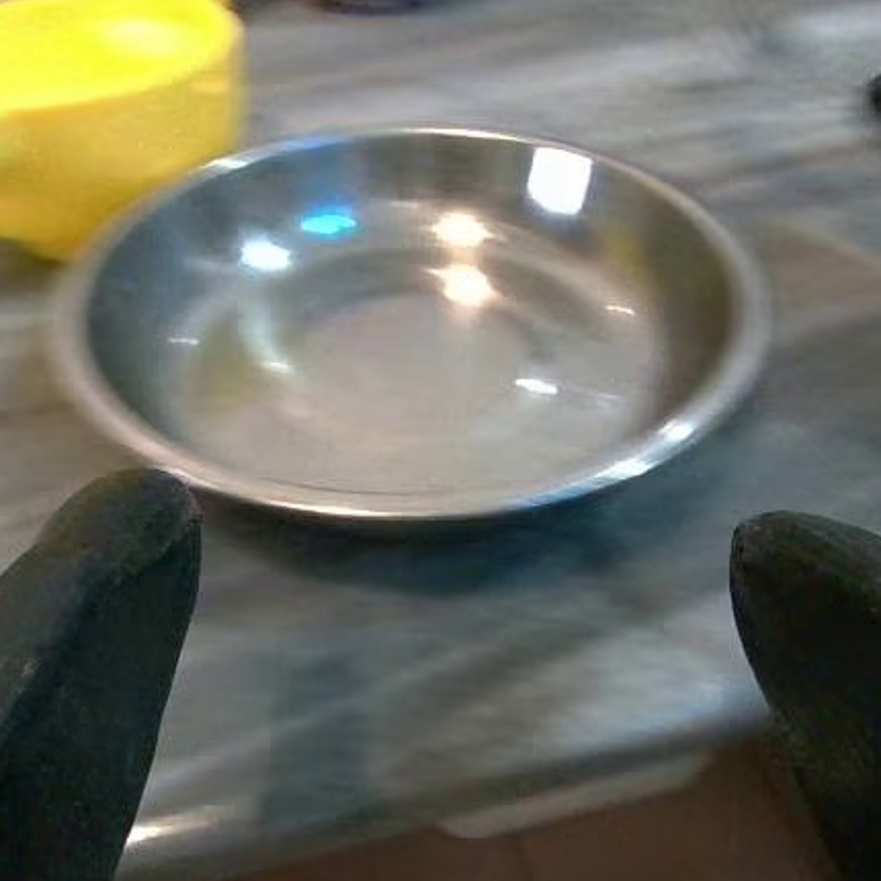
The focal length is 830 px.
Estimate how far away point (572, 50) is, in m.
0.38
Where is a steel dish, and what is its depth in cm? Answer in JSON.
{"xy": [408, 324], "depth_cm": 22.2}
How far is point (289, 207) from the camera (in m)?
0.24
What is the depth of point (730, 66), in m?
0.36
